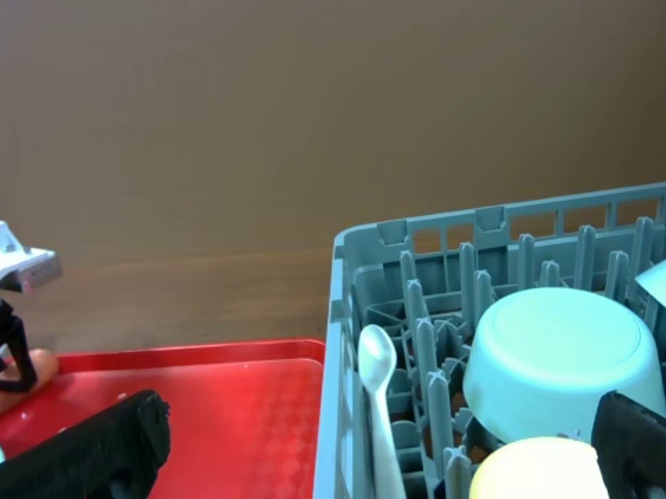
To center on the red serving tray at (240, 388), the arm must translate left.
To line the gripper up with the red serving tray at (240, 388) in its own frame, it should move 124 mm left and 205 mm down.
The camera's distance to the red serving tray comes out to 394 mm.
